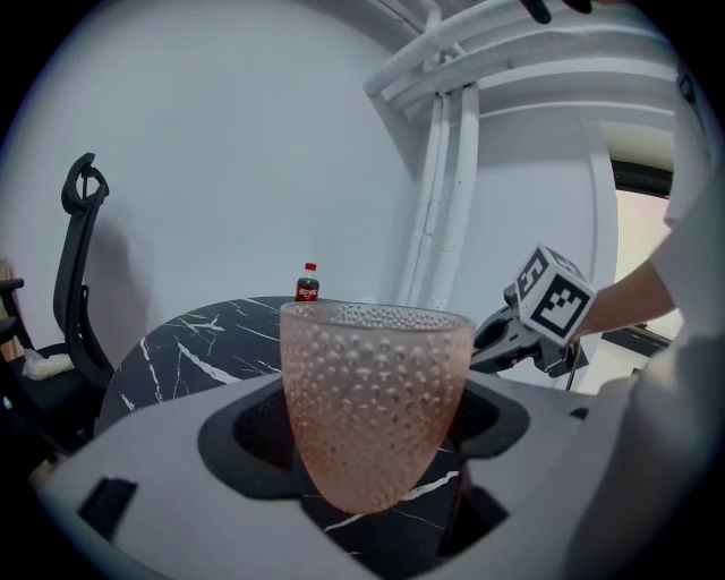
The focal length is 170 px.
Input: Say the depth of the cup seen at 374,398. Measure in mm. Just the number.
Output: 61
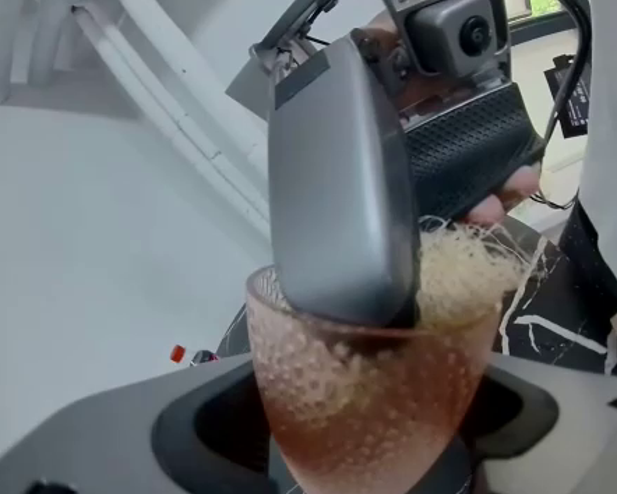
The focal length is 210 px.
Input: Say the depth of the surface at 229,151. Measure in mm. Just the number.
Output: 621
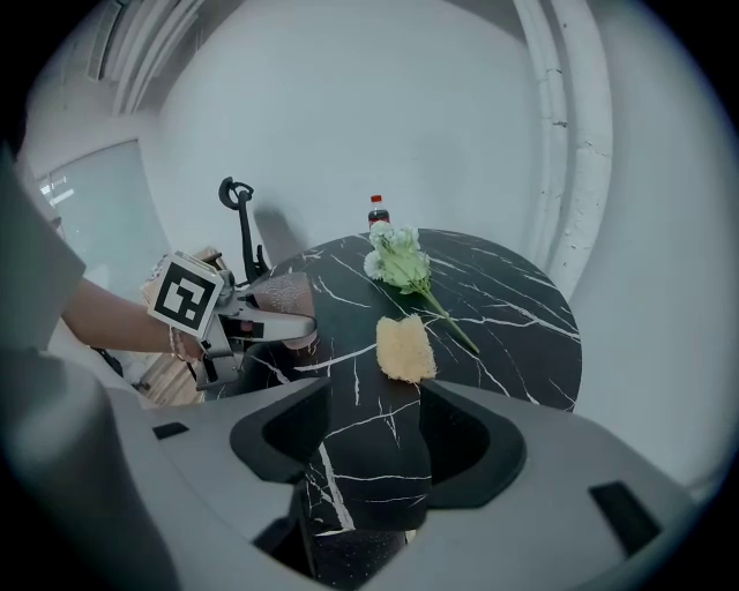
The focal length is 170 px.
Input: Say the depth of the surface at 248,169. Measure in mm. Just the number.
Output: 861
